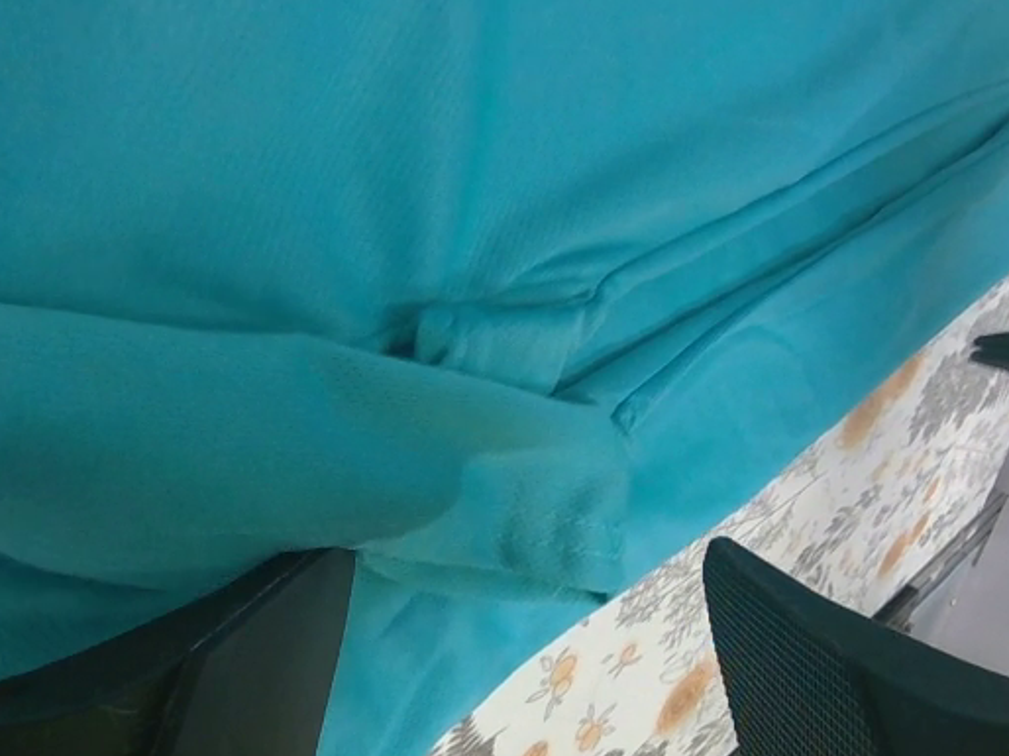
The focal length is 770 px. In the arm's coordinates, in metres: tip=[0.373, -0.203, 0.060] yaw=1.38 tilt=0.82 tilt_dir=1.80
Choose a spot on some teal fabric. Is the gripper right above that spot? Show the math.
Teal fabric: at (472, 283)
Spot straight below the gripper: (465, 514)
Offset right in the picture ≈ 0.020 m
Offset up in the picture ≈ 0.039 m
Picture right, in the arm's axes = (cos(yaw), sin(yaw)) = (cos(1.38), sin(1.38)) = (0.190, 0.982)
Picture up, in the arm's axes = (-sin(yaw), cos(yaw)) = (-0.982, 0.190)
Move = offset right × picture right + offset up × picture up = 0.020 × (0.190, 0.982) + 0.039 × (-0.982, 0.190) = (-0.034, 0.027) m
Target = tip + move = (0.373, -0.203) + (-0.034, 0.027) = (0.339, -0.176) m
Length of the move = √((-0.034)² + 0.027²) = 0.043 m
Lined up (within 0.02 m)? 0.043 ≥ 0.02, so no
